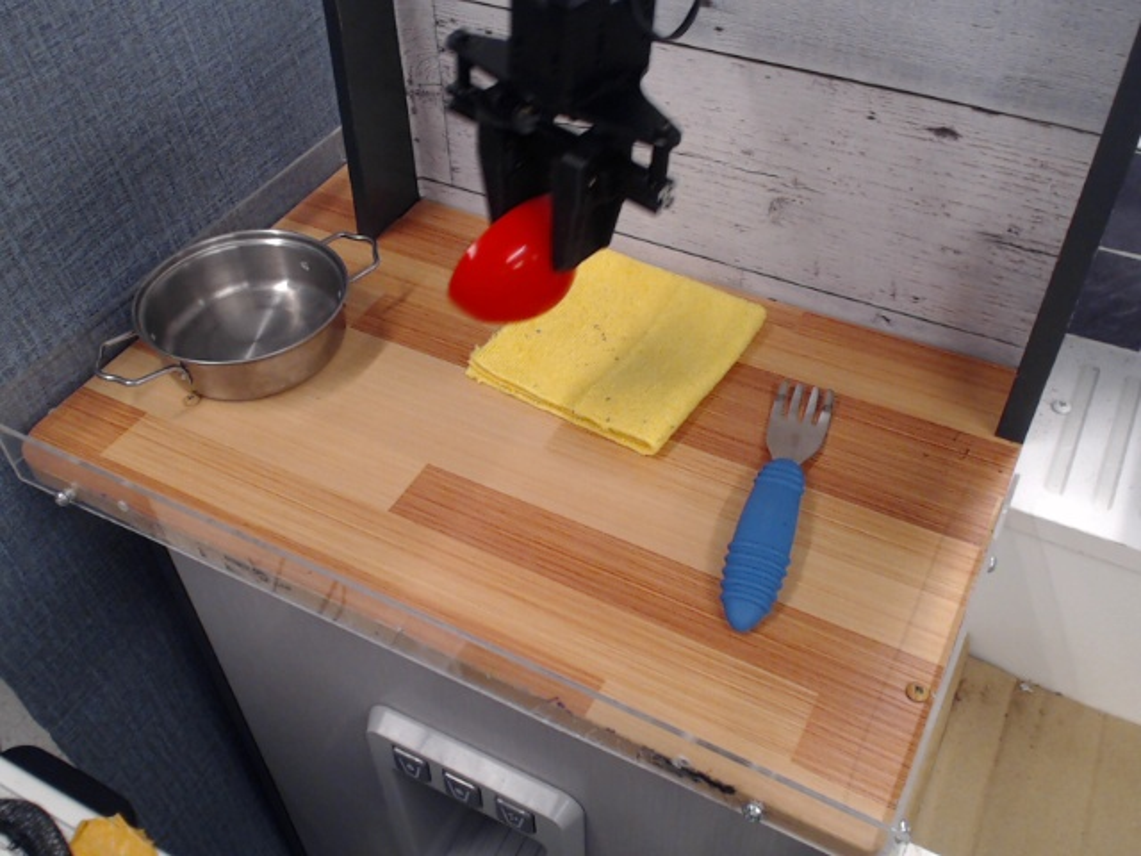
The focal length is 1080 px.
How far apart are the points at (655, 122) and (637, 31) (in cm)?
3.6
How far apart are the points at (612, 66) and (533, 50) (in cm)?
2.9
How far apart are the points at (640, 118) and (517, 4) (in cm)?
5.4
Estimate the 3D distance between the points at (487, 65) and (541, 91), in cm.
2.9
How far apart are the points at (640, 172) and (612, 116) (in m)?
0.022
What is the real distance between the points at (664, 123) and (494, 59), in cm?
7.1
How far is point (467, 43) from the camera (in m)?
0.394
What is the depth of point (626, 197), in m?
0.377
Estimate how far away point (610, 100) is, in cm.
37.0
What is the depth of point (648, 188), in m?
0.368
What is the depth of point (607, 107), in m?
0.367
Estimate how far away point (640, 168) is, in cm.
37.4
